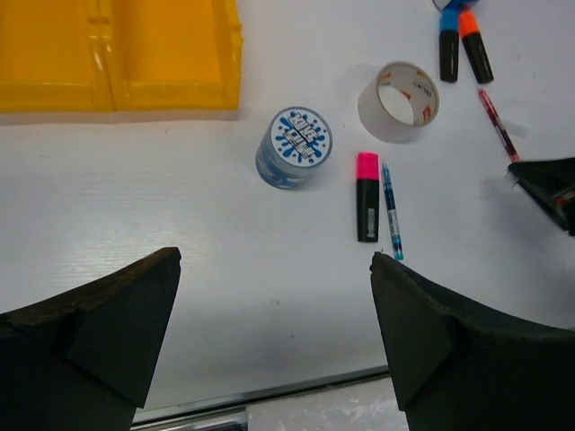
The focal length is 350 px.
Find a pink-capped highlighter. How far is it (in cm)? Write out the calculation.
Pixel: (368, 161)
Opposite edges: (368, 153), (368, 241)
Size in pixels = 241 - 153 = 88 px
True size ≈ 10.4 cm
Distance = focal length · true size / size in pixels = 350 · 10.4 / 88 = 41.4 cm
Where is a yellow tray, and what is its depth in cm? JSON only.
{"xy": [75, 54], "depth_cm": 35.7}
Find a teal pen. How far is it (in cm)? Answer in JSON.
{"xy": [388, 190], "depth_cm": 42.2}
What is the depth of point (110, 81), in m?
0.314
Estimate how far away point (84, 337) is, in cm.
8.2
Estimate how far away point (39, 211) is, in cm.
32.5
